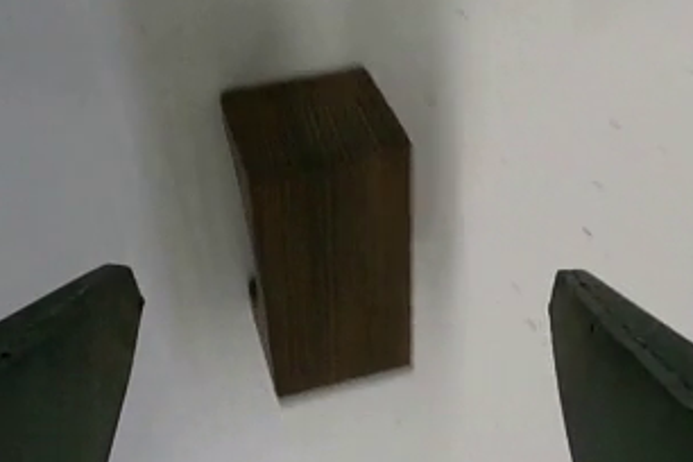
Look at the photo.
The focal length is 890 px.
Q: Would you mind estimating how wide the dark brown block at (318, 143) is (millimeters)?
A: About 30 mm across.
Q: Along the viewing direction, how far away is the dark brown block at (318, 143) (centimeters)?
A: It's 15.9 cm away.
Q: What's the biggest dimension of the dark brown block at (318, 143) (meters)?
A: About 0.062 m, I think.
